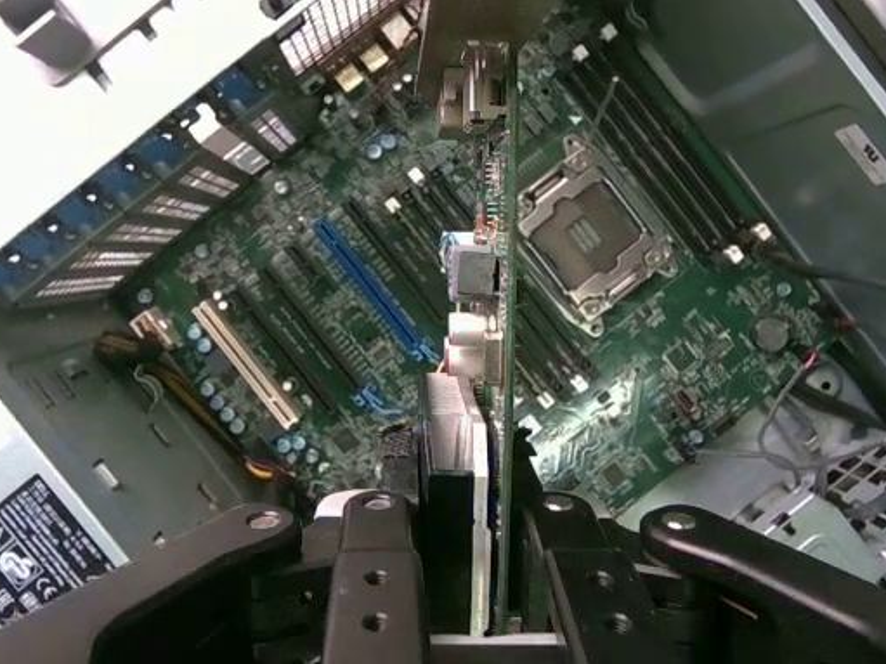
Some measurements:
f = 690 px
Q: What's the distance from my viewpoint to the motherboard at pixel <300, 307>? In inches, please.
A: 15.2 in from the camera.
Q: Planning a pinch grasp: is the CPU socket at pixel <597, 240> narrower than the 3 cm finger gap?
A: no
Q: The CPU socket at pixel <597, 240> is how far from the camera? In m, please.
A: 0.396 m or so.
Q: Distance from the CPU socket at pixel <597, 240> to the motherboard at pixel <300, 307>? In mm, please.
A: Approximately 175 mm.
